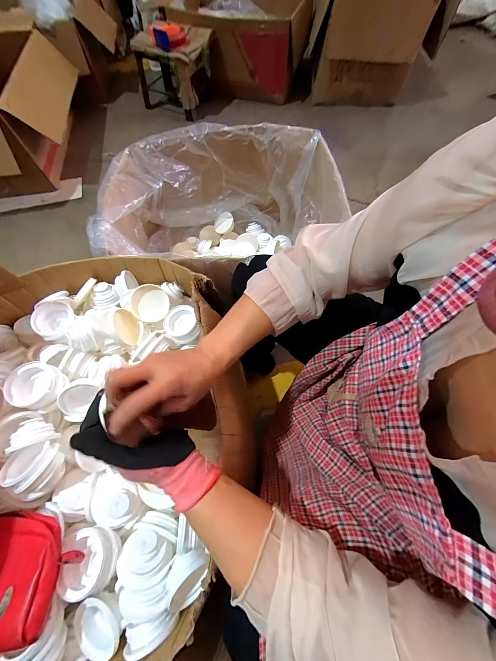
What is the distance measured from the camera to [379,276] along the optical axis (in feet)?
1.01

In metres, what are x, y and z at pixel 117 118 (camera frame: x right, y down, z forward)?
(-0.630, -1.021, 1.172)

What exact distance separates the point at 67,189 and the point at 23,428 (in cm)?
108.6

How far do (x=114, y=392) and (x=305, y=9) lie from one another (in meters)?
2.28

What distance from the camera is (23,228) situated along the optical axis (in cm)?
96.3

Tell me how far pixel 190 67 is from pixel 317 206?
0.94m

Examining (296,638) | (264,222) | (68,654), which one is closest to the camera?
(296,638)

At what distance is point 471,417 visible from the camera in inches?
8.01

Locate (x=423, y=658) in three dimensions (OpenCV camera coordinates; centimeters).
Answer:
(11.1, 20.9, 18.6)

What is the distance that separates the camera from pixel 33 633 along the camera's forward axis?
12.46 inches

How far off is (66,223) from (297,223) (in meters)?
0.93

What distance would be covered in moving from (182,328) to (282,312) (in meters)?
0.27

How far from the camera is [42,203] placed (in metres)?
1.03

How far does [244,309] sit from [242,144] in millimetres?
686

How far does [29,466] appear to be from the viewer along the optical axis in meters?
0.41

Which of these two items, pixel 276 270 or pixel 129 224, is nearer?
pixel 276 270

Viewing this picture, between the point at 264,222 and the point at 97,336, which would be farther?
the point at 264,222

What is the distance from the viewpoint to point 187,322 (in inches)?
22.15

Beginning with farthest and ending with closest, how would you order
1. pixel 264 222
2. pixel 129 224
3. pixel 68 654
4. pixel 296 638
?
1. pixel 264 222
2. pixel 129 224
3. pixel 68 654
4. pixel 296 638

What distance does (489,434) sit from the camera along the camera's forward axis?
7.44 inches

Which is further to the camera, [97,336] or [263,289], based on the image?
[97,336]

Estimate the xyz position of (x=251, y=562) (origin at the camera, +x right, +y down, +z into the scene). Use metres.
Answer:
(0.002, 0.221, 0.264)

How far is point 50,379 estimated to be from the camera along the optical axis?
45.4 cm
